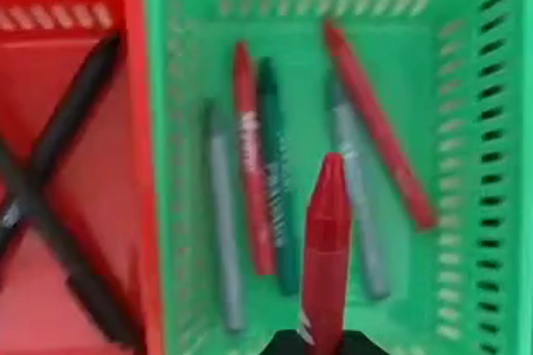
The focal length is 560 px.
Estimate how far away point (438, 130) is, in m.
0.210
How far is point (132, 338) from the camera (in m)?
0.207
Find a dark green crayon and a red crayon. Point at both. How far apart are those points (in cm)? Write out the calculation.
Dark green crayon: pixel (274, 142), depth: about 20.8 cm
Red crayon: pixel (347, 65), depth: about 20.6 cm
Difference across the image: about 3.9 cm
Depth difference = 20.8 - 20.6 = 0.2 cm
Straight-line distance = sqrt(difference across the image^2 + depth difference^2) = sqrt(3.9^2 + 0.2^2) = 3.9 cm
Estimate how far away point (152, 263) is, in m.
0.159
